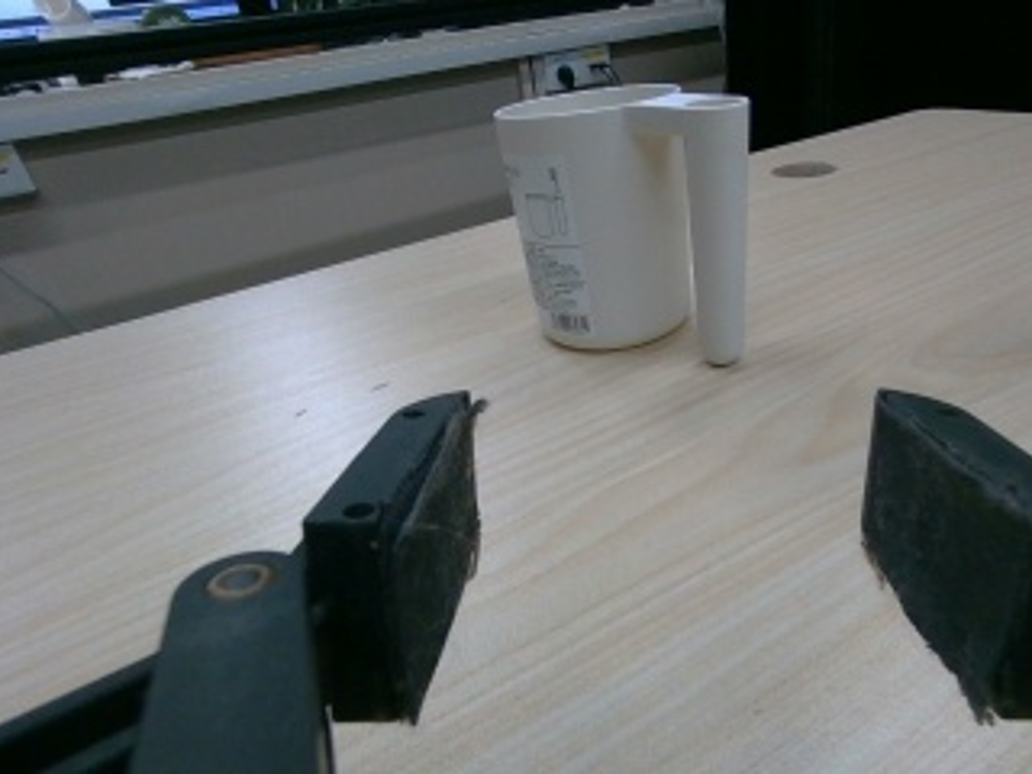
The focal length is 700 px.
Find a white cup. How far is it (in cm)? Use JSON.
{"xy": [627, 153], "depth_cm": 25.5}
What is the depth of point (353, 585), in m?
0.069
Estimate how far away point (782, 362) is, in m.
0.276
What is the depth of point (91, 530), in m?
0.228
